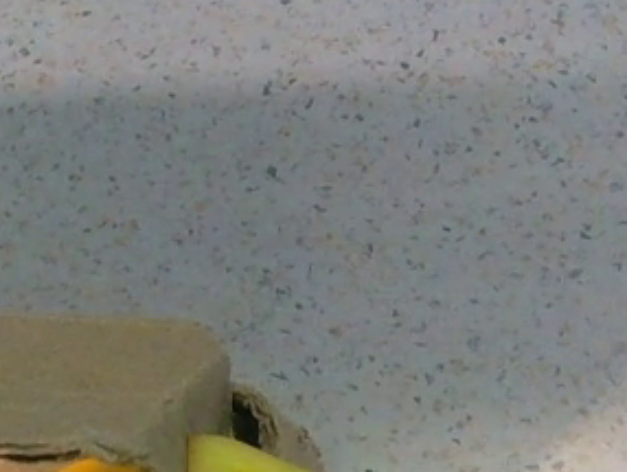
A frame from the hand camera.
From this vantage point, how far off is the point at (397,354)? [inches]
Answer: around 10.7 inches
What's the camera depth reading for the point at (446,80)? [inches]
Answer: around 11.7 inches
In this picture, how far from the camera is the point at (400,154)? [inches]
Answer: around 11.5 inches
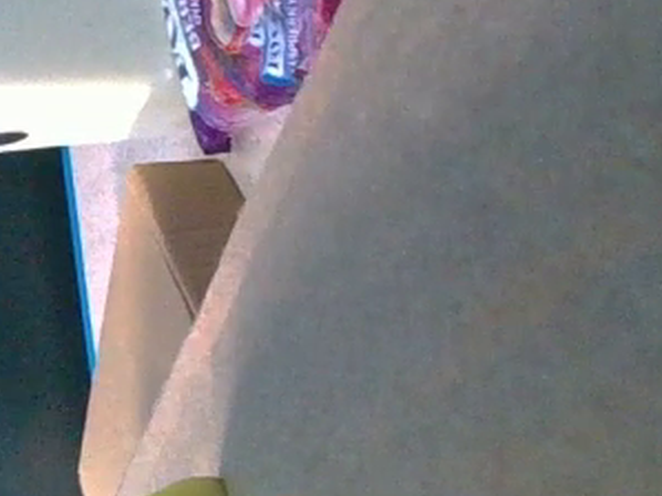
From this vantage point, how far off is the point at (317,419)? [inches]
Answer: around 2.9 inches
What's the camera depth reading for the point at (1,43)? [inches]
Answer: around 15.1 inches
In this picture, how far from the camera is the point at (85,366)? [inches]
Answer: around 31.8 inches
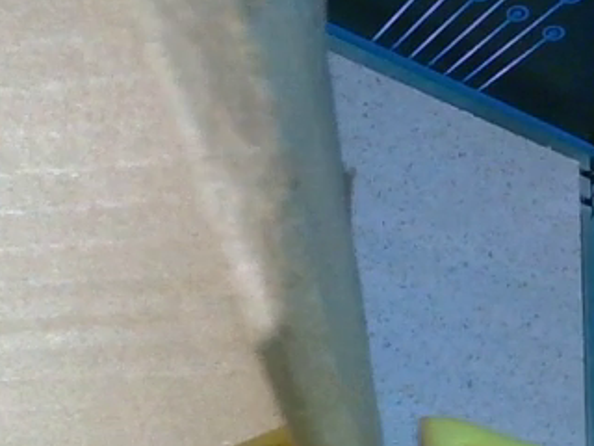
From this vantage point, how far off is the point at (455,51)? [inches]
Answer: around 23.2 inches
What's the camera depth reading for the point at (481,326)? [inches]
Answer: around 21.1 inches
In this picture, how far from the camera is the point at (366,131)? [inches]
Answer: around 21.6 inches
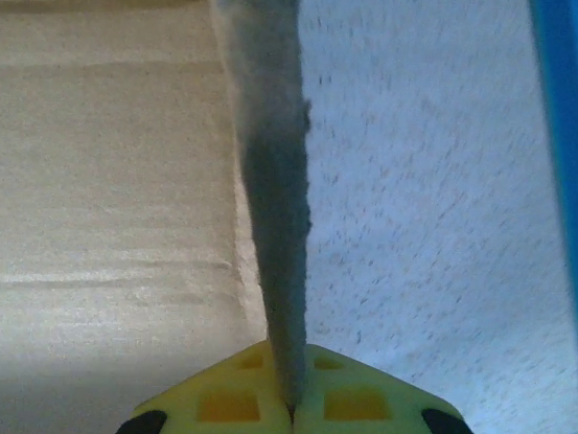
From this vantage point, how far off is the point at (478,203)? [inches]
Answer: around 12.2 inches
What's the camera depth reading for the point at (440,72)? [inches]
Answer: around 11.7 inches
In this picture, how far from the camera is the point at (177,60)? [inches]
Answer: around 8.4 inches
